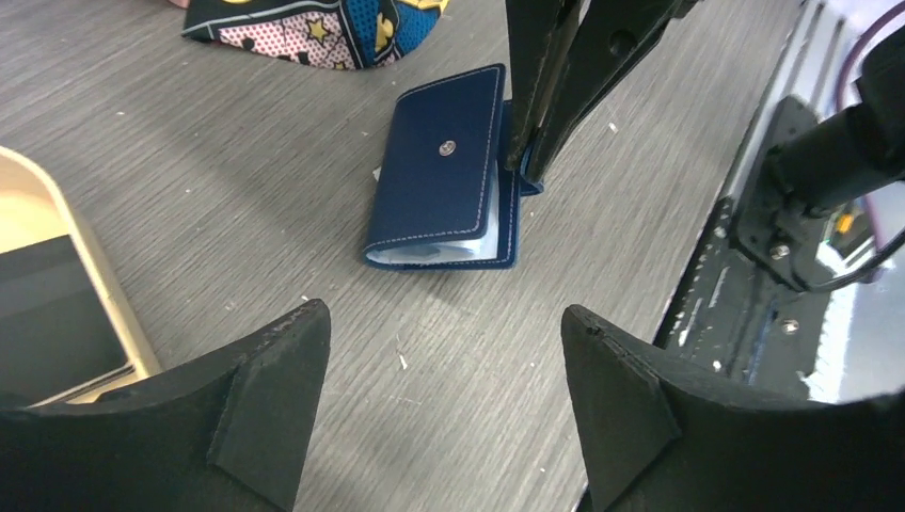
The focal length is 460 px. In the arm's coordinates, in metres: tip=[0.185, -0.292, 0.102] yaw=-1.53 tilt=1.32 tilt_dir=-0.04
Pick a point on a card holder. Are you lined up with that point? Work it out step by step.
Card holder: pixel (447, 196)
Where the gripper would land if lowered vertically: (392, 368)
Offset right in the picture ≈ 0.012 m
Offset up in the picture ≈ 0.069 m
Picture right, in the arm's axes = (cos(yaw), sin(yaw)) = (cos(-1.53), sin(-1.53)) = (0.041, -0.999)
Picture up, in the arm's axes = (-sin(yaw), cos(yaw)) = (0.999, 0.041)
Move = offset right × picture right + offset up × picture up = 0.012 × (0.041, -0.999) + 0.069 × (0.999, 0.041) = (0.069, -0.009) m
Target = tip + move = (0.185, -0.292) + (0.069, -0.009) = (0.254, -0.301) m
Distance to move = √(0.069² + (-0.009)²) = 0.070 m
Lined up (within 0.02 m)? 0.070 ≥ 0.02, so no
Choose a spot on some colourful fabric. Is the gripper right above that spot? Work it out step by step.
Colourful fabric: pixel (337, 34)
Where the gripper would land if lowered vertically: (392, 368)
Offset right in the picture ≈ -0.047 m
Offset up in the picture ≈ 0.179 m
Picture right, in the arm's axes = (cos(yaw), sin(yaw)) = (cos(-1.53), sin(-1.53)) = (0.041, -0.999)
Picture up, in the arm's axes = (-sin(yaw), cos(yaw)) = (0.999, 0.041)
Move = offset right × picture right + offset up × picture up = -0.047 × (0.041, -0.999) + 0.179 × (0.999, 0.041) = (0.177, 0.054) m
Target = tip + move = (0.185, -0.292) + (0.177, 0.054) = (0.362, -0.238) m
Distance to move = √(0.177² + 0.054²) = 0.185 m
Lined up (within 0.02 m)? 0.185 ≥ 0.02, so no
